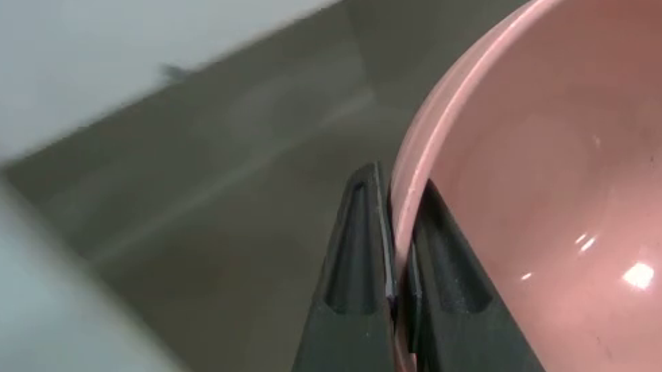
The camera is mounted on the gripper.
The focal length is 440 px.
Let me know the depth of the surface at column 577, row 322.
About 0.153 meters
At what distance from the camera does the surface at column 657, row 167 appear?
About 0.151 meters
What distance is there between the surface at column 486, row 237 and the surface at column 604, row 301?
About 0.052 meters
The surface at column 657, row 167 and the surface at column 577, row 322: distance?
About 0.062 meters
